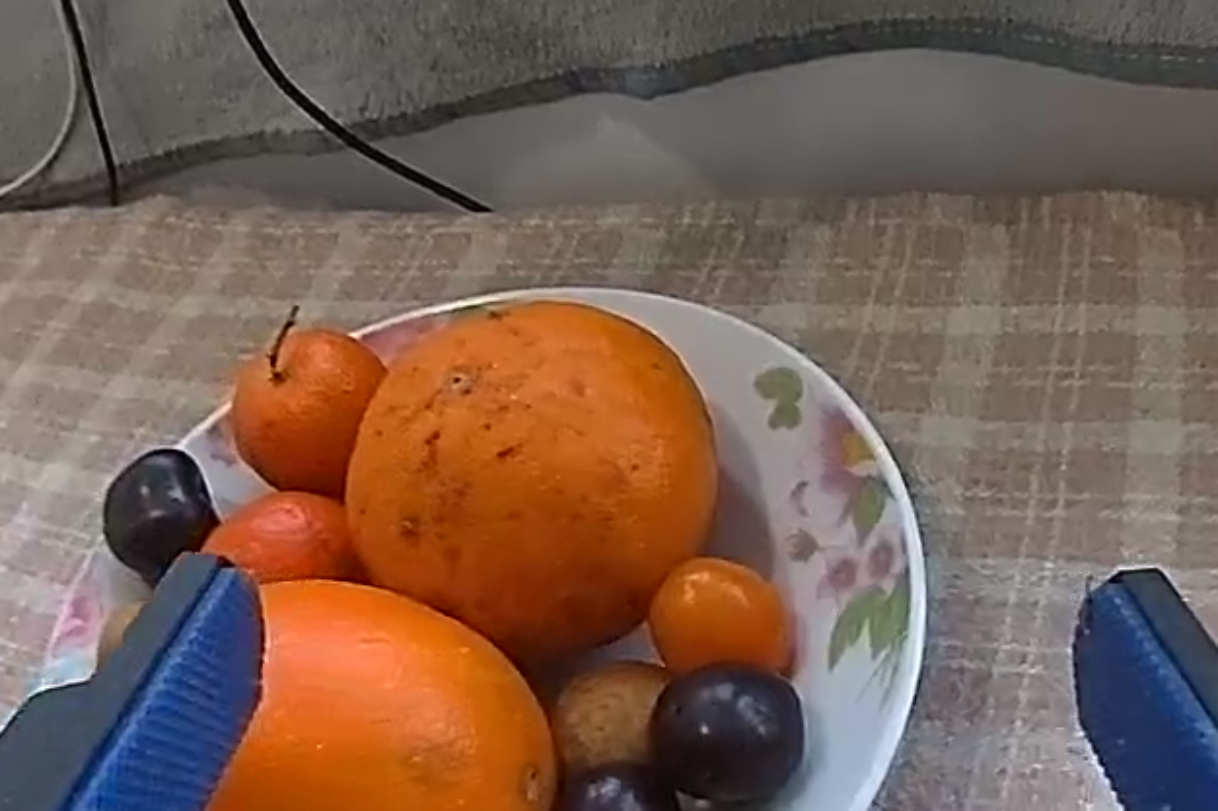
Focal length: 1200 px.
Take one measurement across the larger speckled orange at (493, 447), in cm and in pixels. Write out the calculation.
True size ≈ 6.7 cm
Edges: (380, 383), (690, 559)
Apparent size = sqrt((690 - 380)^2 + (559 - 383)^2) = 356 px
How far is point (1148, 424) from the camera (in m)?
0.251
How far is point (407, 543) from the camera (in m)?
0.205
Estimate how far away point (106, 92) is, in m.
0.425
